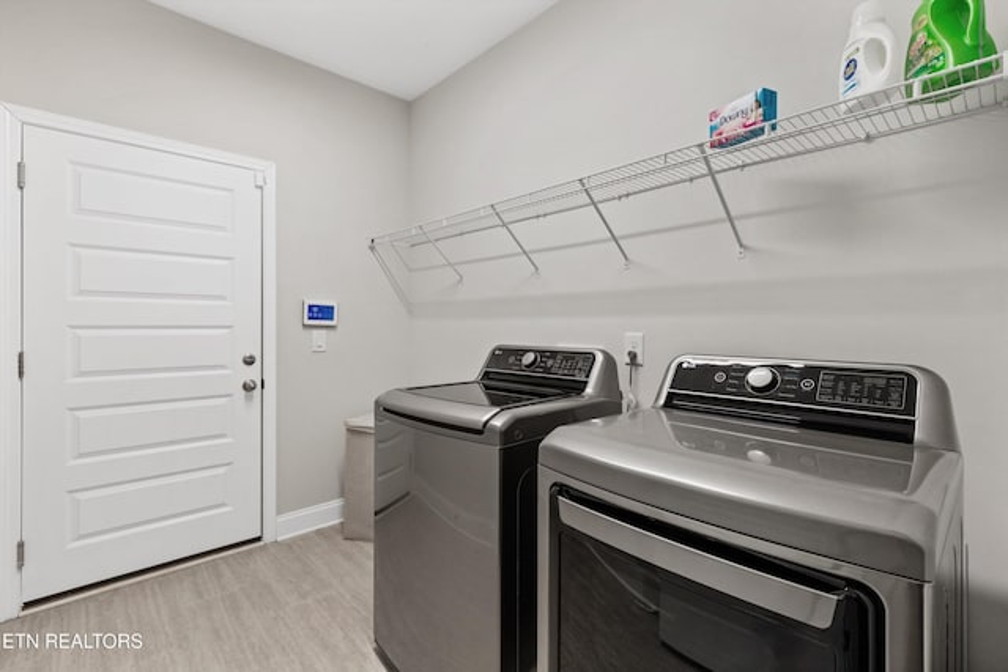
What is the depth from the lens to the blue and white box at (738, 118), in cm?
116.3
